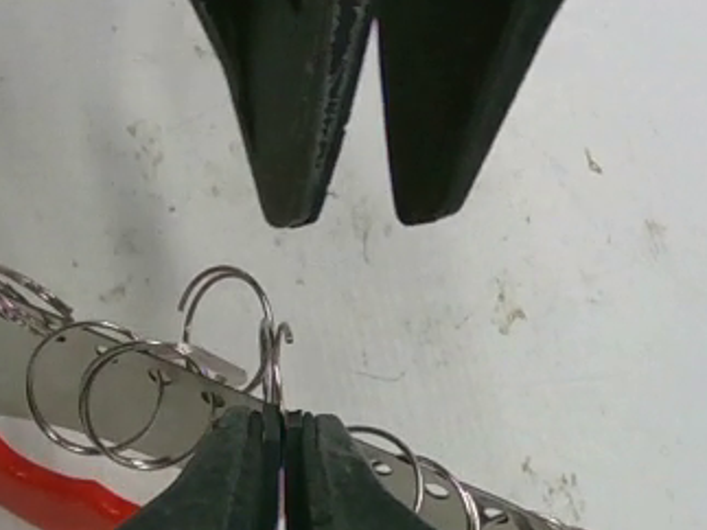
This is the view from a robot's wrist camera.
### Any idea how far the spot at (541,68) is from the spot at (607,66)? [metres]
0.044

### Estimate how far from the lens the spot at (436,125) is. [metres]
0.168

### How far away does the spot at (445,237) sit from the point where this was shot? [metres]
0.334

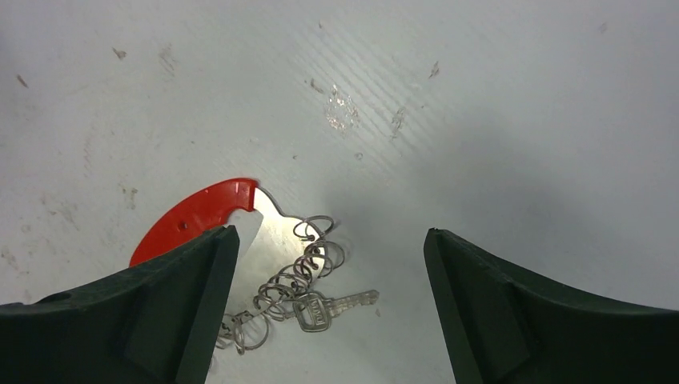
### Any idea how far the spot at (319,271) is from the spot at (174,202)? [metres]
0.109

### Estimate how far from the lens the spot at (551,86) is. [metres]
0.169

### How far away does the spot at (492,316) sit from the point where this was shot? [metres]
0.087

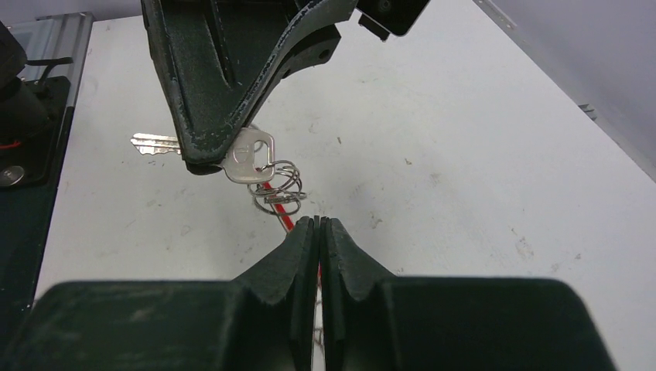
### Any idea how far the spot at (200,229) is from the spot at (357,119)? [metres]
0.247

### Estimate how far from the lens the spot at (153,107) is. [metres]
0.473

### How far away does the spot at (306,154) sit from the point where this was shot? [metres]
0.427

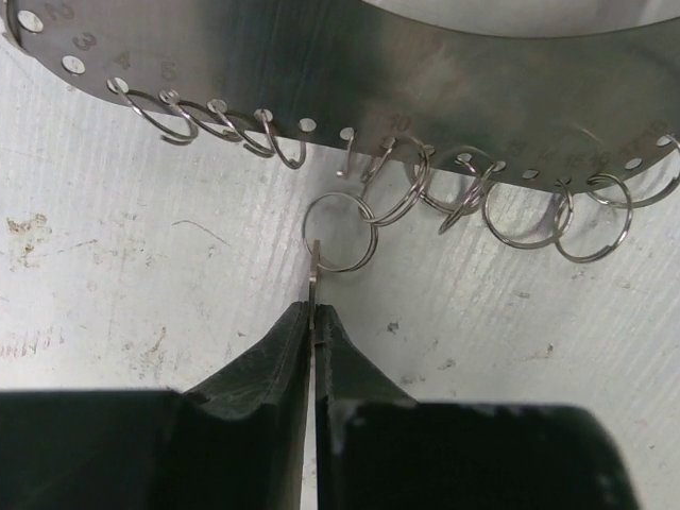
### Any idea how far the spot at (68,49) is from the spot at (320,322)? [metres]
0.105

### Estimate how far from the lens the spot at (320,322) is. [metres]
0.126

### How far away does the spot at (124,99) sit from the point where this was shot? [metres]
0.134

